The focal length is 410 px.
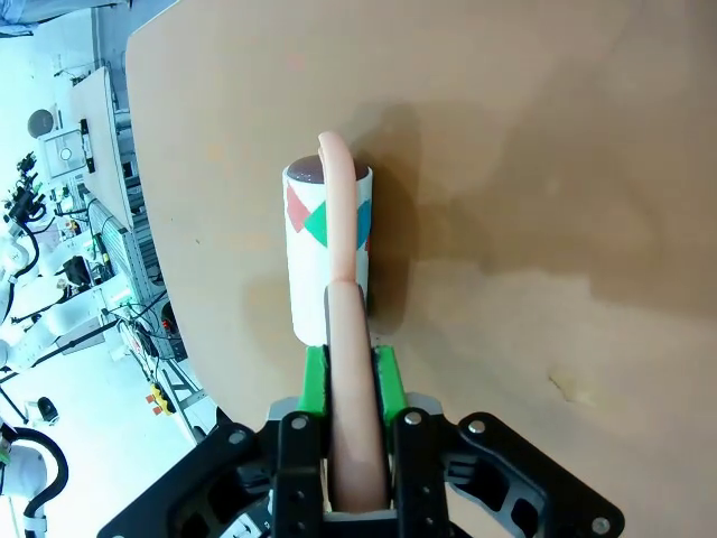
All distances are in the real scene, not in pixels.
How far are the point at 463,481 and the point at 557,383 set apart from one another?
9.1 cm

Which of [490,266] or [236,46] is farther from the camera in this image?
[236,46]

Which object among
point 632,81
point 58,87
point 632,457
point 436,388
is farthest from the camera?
point 58,87

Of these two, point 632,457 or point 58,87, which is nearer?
point 632,457

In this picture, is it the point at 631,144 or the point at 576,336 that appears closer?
the point at 631,144

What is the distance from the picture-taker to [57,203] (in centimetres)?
271.1

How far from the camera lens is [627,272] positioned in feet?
0.426

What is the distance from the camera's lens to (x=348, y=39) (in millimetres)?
178

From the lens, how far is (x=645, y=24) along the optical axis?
0.090 meters

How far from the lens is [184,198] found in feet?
1.294

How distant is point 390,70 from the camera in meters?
0.171

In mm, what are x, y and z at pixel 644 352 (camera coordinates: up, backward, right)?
(-31, -133, 115)

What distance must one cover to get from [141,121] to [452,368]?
0.448 m

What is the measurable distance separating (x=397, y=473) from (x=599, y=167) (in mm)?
121

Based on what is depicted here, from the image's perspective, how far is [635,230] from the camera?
122 millimetres

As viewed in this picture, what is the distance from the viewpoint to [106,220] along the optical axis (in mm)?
1460

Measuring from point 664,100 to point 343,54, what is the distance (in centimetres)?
15.0

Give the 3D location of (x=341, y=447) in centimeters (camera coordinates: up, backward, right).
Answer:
(-5.0, -11.2, -0.5)

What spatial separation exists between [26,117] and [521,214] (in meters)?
5.119

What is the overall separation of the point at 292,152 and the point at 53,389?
380.0 centimetres

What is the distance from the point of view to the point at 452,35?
0.468 feet

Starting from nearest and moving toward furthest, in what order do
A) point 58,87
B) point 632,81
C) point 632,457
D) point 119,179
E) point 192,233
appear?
point 632,81 < point 632,457 < point 192,233 < point 119,179 < point 58,87

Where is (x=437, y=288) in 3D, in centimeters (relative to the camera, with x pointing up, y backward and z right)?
(-0.6, -20.3, 3.9)
